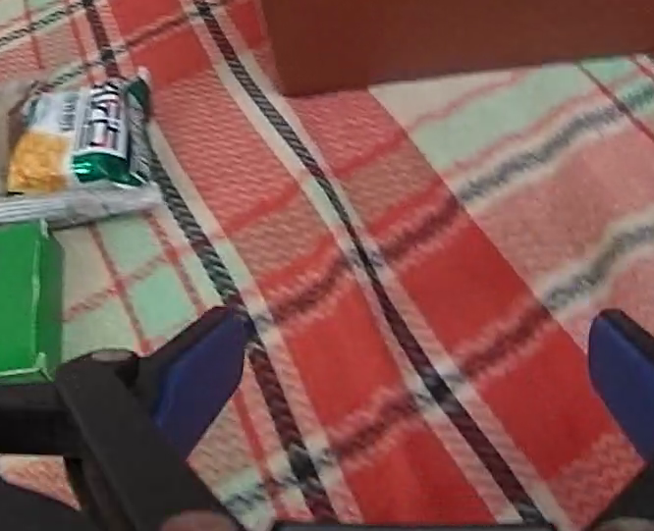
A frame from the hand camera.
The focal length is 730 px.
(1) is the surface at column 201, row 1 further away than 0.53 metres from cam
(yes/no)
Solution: No.
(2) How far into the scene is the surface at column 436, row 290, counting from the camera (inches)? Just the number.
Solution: 8.7
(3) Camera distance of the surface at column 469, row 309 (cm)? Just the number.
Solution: 21.5
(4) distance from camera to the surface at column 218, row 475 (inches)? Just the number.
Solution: 7.9
